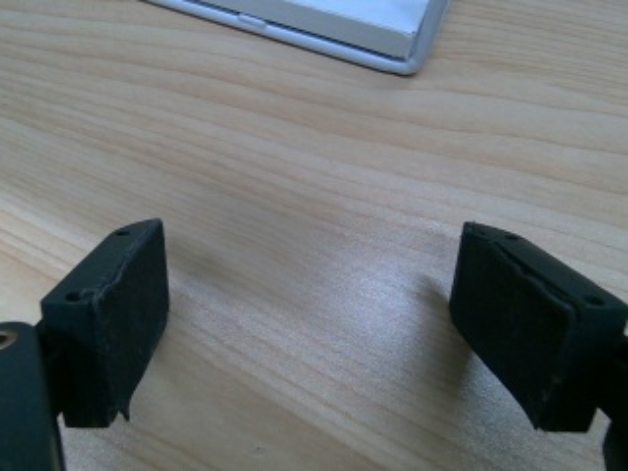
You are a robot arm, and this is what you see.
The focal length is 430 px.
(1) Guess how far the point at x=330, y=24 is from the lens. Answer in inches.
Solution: 5 in
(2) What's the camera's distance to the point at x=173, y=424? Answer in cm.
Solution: 9 cm
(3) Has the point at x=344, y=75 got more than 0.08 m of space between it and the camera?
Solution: Yes
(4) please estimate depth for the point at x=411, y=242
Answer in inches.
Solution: 5 in
